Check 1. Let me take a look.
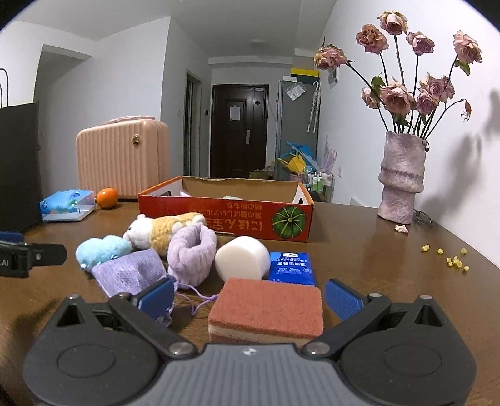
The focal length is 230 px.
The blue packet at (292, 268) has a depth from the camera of 0.9ft.
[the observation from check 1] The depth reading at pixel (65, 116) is 8.3ft.
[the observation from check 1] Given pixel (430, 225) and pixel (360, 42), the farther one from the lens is pixel (430, 225).
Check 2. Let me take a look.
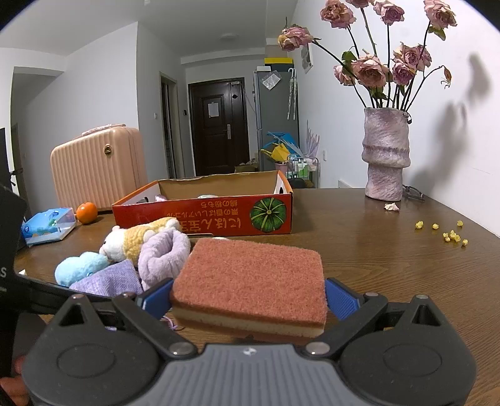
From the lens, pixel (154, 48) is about 8.3ft away.
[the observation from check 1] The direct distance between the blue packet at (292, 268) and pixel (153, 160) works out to 1.7ft.
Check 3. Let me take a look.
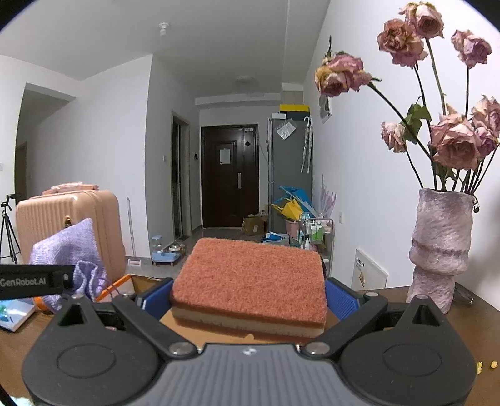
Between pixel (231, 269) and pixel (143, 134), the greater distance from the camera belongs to pixel (143, 134).
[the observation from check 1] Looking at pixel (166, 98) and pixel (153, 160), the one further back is pixel (166, 98).
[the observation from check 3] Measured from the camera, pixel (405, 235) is 2.6ft away.
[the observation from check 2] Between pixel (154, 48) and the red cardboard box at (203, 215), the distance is 12.1ft.
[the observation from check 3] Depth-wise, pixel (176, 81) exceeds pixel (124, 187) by 1.8ft.
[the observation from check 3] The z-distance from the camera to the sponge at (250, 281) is 0.4ft.
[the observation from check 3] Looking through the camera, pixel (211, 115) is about 14.5ft away.
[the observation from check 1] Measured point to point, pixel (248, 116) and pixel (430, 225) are 15.1ft apart.
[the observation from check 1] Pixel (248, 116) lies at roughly 14.8ft from the camera.
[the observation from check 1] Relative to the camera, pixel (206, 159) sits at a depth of 15.5ft.
